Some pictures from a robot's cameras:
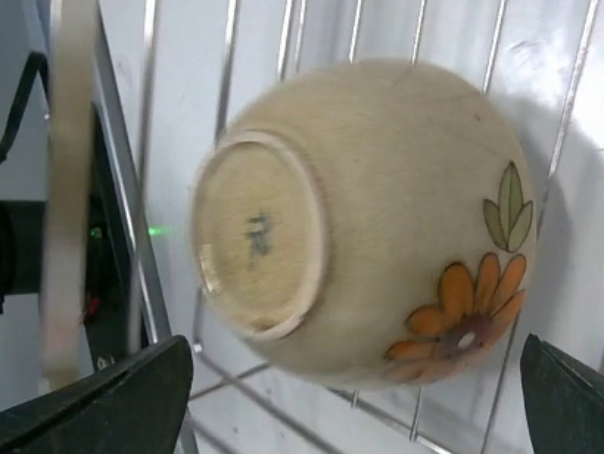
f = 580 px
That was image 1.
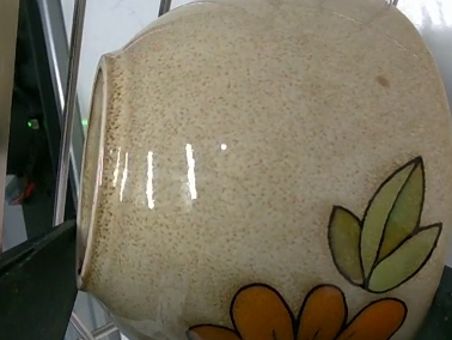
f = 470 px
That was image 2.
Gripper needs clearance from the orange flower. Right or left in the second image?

left

